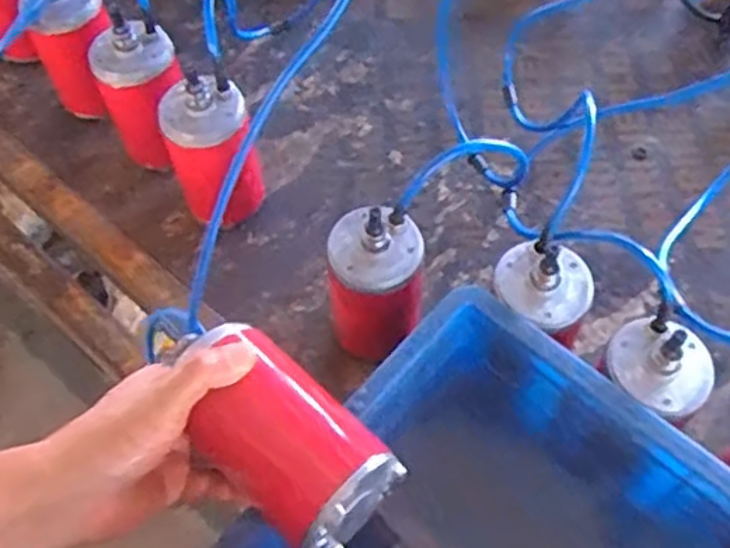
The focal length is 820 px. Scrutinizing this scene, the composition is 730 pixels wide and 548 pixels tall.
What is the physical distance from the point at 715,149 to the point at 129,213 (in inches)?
23.67

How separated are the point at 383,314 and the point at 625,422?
0.769 ft

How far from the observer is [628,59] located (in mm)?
883

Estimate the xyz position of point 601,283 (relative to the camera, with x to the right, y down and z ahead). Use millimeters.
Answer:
(220, 7, 756)

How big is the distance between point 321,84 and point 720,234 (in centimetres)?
43.8

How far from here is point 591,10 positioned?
2.999 ft

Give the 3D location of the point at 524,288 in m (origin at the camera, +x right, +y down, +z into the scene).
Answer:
(0.119, 0.009, 0.604)

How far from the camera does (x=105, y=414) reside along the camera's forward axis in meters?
0.483

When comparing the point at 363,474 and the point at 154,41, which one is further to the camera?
the point at 154,41

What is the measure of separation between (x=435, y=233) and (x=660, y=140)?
264mm

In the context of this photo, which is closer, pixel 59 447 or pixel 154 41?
pixel 59 447

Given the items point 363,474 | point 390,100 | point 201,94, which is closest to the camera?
point 363,474

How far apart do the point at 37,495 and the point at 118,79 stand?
15.63 inches

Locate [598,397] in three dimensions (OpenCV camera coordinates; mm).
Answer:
(164, 84, 576)

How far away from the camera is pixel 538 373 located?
2.010 ft

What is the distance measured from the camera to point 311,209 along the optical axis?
2.641ft

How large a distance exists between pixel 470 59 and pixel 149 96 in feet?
1.146

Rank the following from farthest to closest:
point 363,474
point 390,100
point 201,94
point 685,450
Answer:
point 390,100 > point 201,94 > point 685,450 > point 363,474

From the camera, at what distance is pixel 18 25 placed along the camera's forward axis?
0.734 m

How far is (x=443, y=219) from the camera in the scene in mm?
801

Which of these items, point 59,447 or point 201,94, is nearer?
point 59,447

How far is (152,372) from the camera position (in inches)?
20.54

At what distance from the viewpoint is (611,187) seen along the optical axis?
2.665 ft
